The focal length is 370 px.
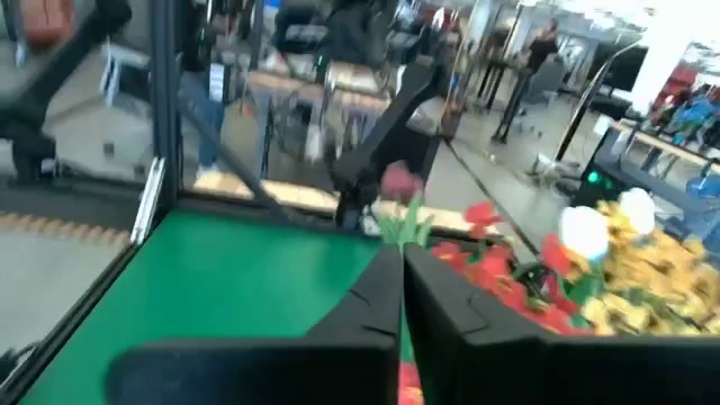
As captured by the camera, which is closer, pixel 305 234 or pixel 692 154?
pixel 305 234

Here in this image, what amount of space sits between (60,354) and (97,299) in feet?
0.284

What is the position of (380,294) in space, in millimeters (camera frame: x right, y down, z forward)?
(4, 19, 72)

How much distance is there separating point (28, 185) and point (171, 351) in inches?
33.28

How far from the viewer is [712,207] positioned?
99.11 inches

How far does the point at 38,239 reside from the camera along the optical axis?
0.553 m

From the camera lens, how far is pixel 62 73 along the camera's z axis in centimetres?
63.6

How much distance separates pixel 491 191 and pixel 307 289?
114.60 inches

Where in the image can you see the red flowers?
(494, 264)

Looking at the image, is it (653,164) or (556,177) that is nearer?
(653,164)

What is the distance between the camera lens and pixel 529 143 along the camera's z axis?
4.669 m

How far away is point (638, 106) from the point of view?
125.26 inches

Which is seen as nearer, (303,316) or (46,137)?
(303,316)

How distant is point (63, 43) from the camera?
24.56 inches

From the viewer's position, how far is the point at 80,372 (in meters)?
0.404

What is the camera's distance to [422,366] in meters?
0.081

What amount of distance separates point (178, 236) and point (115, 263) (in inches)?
4.35

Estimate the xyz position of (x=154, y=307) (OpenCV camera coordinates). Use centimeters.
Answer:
(-28.2, 14.9, 50.3)
